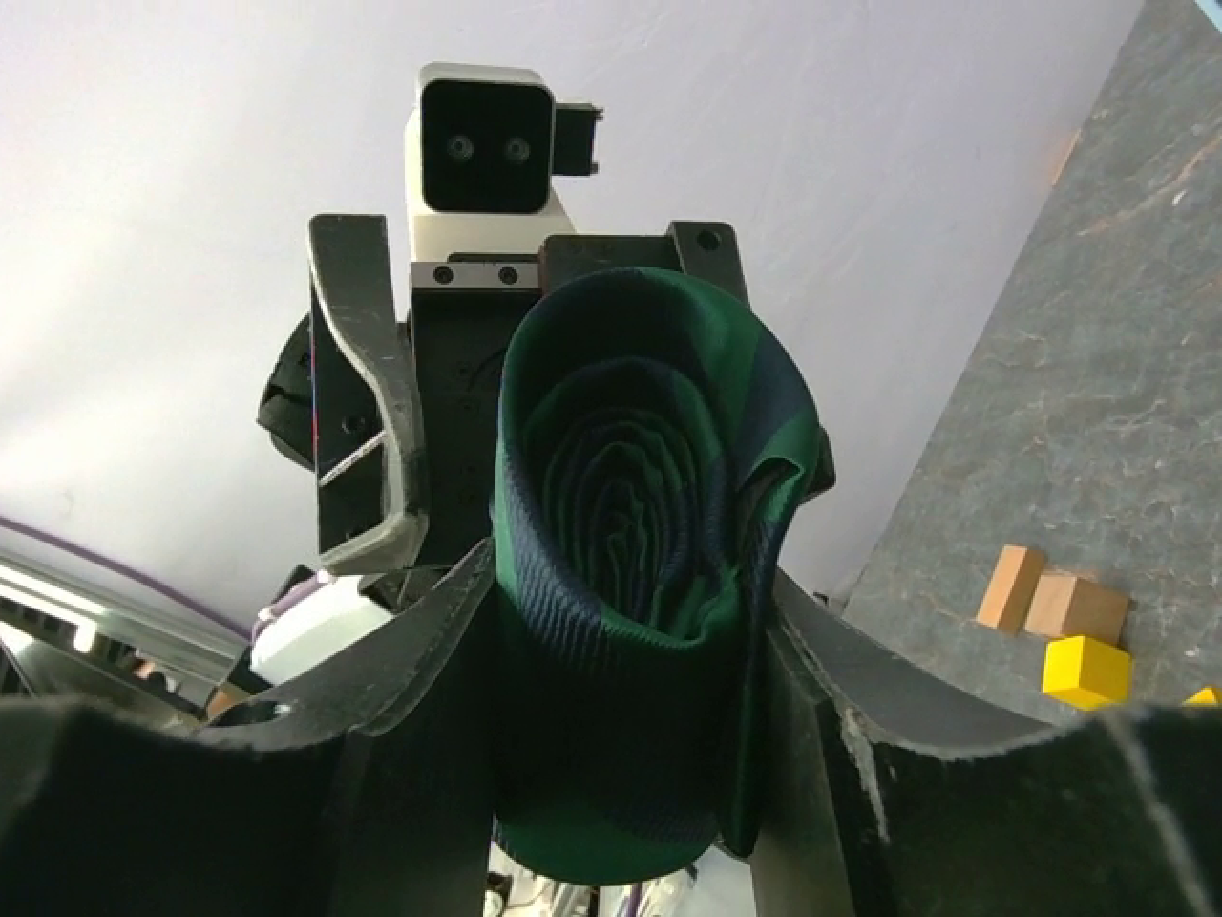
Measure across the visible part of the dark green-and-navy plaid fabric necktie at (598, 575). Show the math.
Physical size ≈ 4.0 cm
Edge pixels: (496, 569), (771, 586)
Apparent size = √((771 − 496)² + (586 − 569)²) = 276 px
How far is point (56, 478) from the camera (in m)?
0.815
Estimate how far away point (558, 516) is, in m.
0.134
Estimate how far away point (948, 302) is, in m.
0.763
